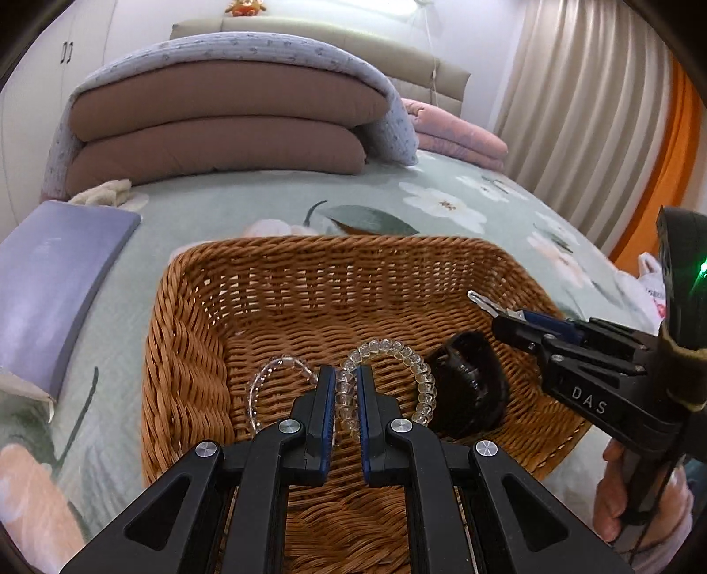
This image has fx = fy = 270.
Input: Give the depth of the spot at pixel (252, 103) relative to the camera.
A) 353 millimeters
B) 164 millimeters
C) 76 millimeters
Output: A
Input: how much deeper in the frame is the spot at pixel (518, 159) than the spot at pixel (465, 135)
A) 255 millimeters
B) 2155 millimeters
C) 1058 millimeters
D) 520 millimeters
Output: D
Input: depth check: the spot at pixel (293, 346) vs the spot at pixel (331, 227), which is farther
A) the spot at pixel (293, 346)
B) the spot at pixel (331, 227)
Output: B
